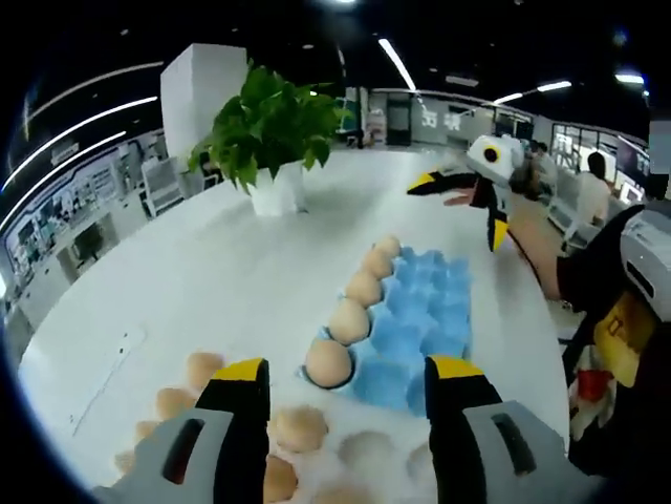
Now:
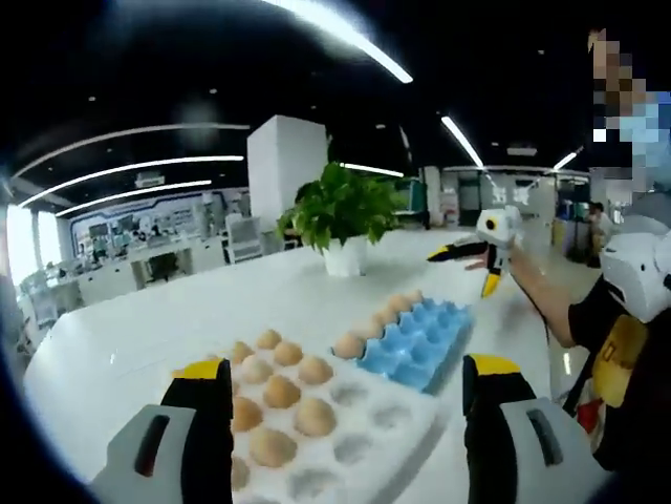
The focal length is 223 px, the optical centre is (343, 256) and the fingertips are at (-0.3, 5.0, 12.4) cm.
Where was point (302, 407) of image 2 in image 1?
out of view
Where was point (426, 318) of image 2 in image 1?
[417, 285]
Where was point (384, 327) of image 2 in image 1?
[367, 309]
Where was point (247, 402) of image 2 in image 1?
out of view
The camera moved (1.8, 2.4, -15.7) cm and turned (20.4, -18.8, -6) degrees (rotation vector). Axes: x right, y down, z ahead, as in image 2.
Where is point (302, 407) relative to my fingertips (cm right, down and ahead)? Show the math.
Match in image 1: out of view, so can't triangulate
Depth ≈ 16.8 cm
Right of the camera ≈ -3.7 cm
Down from the camera ≈ 13.9 cm
From the fingertips = (right, down, depth) − fingertips = (-3.7, 13.9, 16.8) − (-0.3, 5.0, 12.4) = (-3.4, 8.9, 4.4) cm
Would the fingertips close on that exact spot? no
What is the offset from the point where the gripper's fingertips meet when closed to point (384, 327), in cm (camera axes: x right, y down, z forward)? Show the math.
Match in image 1: (367, 309)
Lens distortion: small
Without the rotation = (367, 309) rotated by (-20.4, 18.8, 6) degrees = (447, 425)
Disparity in y = 425 − 327 = 98 px
Pixels from centre = 425 − 256 = 169 px
Depth = (focal length × move down − pixels from centre × move ahead) ÷ disparity = (223 × 2.4 − 169 × (-15.7)) ÷ 98 = (535.2 − (-2653.3)) ÷ 98 = 3188.5 ÷ 98 = 32.5 cm
Right of the camera ≈ 6.3 cm
Down from the camera ≈ 10.8 cm
From the fingertips = (right, down, depth) − fingertips = (6.3, 10.8, 32.5) − (-0.3, 5.0, 12.4) = (6.6, 5.8, 20.1) cm
Would the fingertips close on that exact spot? no
